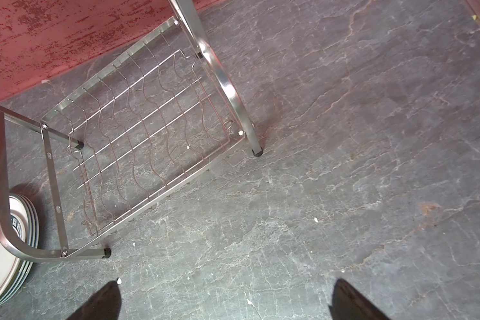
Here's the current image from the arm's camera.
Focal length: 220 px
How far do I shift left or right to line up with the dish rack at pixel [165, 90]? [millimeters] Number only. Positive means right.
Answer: -118
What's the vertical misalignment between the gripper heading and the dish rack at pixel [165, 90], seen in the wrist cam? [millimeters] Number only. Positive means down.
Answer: -32
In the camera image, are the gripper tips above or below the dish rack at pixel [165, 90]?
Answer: below
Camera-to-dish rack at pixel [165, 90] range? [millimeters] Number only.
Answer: 435
